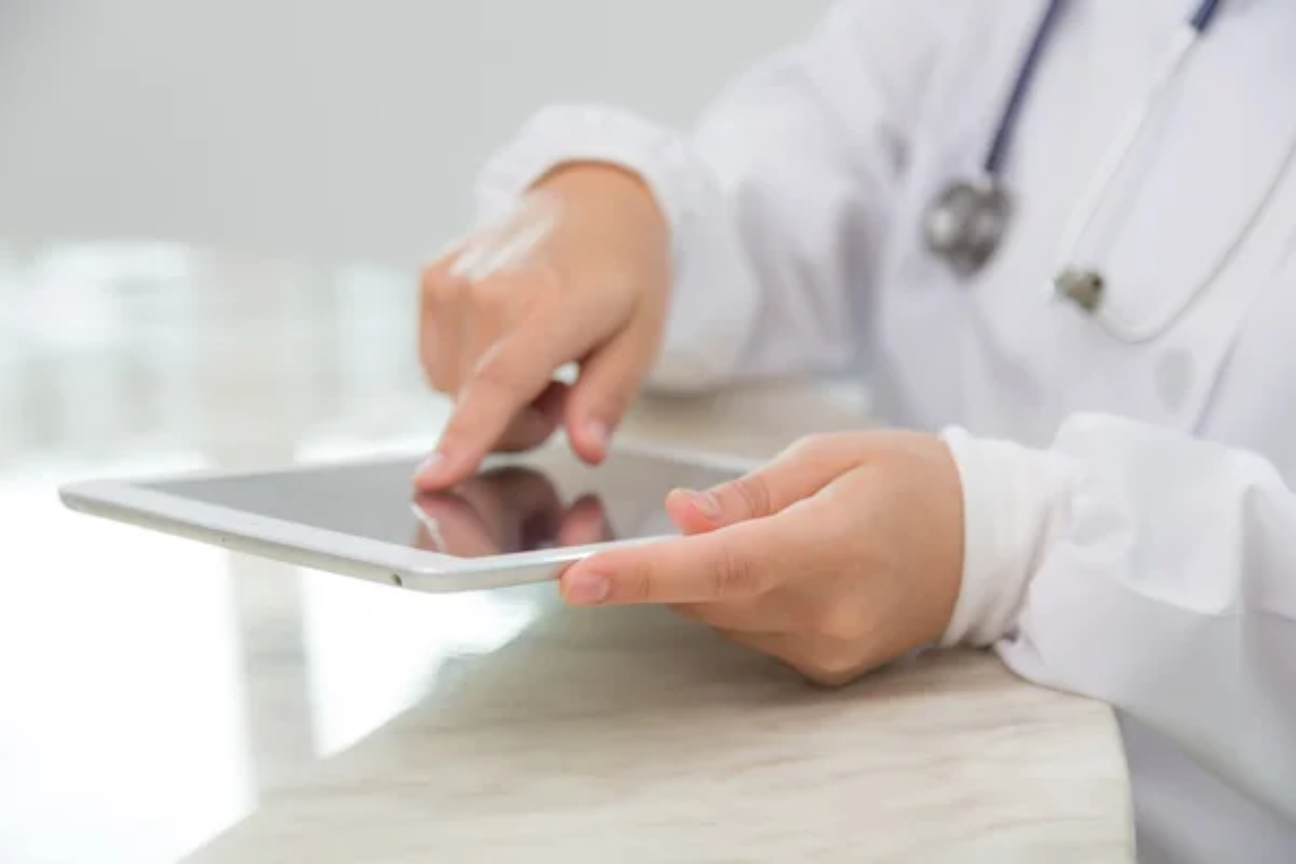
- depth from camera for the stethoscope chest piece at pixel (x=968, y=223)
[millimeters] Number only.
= 1051
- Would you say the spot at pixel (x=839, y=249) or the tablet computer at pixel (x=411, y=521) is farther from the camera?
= spot at pixel (x=839, y=249)
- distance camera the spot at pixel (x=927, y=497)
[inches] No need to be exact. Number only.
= 29
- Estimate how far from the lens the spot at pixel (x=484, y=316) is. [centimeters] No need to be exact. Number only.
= 91
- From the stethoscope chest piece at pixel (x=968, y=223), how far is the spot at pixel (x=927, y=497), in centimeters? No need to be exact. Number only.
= 34
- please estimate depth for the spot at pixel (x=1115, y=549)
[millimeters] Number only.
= 727
